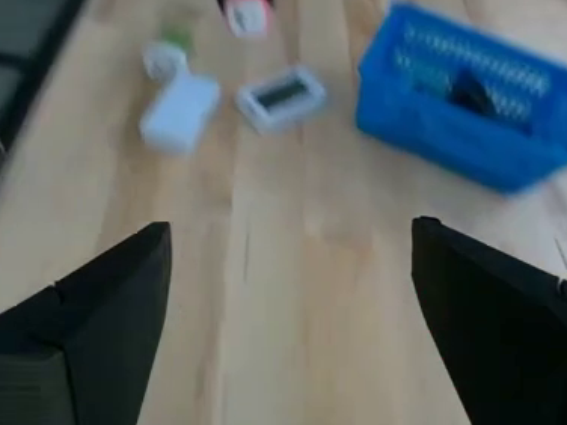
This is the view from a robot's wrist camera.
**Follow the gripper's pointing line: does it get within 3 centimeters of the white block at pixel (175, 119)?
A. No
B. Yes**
A.

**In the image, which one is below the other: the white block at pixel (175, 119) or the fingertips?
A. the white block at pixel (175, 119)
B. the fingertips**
B.

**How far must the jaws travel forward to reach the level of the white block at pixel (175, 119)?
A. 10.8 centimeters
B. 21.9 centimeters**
B.

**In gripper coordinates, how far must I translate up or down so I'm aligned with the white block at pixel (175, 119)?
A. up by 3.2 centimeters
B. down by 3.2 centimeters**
B.

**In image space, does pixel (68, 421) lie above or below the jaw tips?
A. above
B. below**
B.

